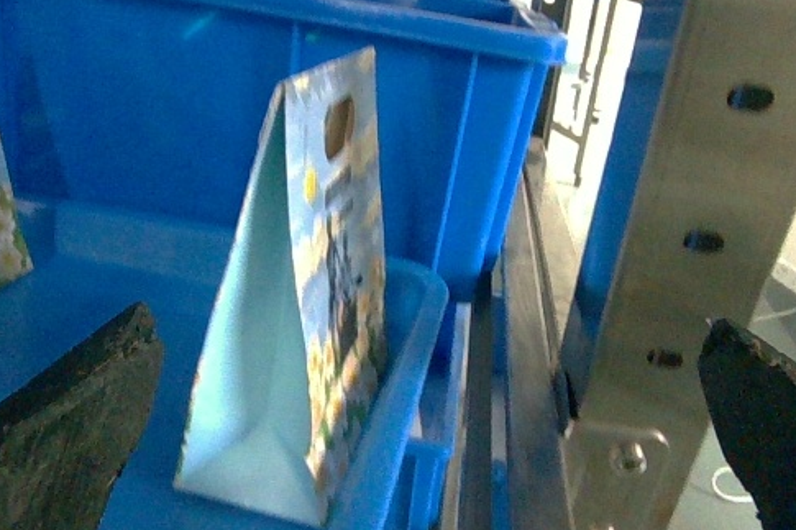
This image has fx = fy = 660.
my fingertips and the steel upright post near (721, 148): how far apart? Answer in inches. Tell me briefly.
Something like 5.6 in.
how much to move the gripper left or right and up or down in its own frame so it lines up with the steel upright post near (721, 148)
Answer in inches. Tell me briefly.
You'd move 3.7 in right and 0.9 in down.
